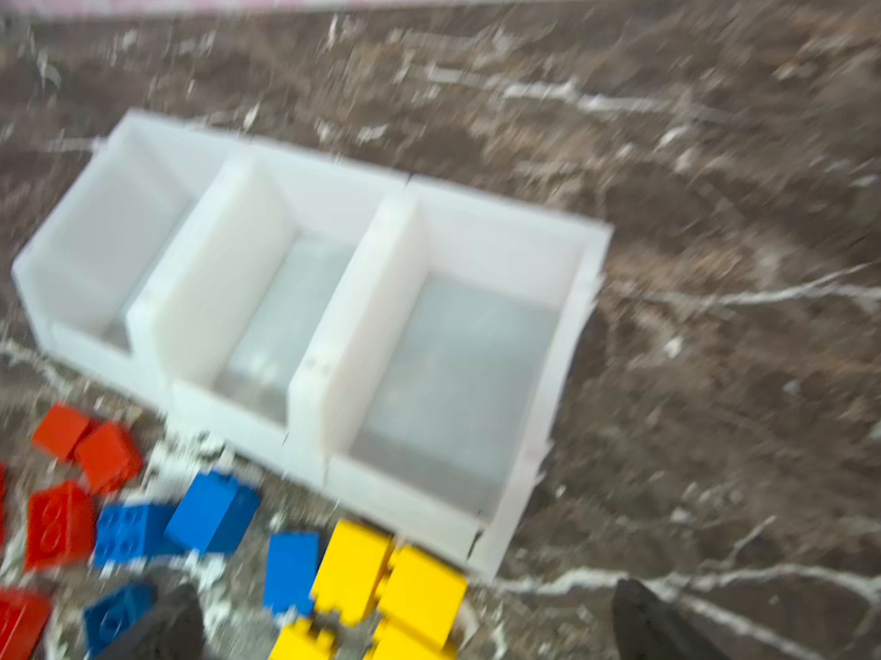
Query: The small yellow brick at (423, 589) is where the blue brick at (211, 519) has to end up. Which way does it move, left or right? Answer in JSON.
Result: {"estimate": "right"}
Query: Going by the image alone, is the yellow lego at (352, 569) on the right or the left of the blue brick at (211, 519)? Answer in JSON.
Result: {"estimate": "right"}
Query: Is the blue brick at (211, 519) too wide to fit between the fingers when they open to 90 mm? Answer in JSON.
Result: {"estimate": false}
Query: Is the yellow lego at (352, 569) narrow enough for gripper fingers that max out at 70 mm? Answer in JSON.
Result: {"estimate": true}
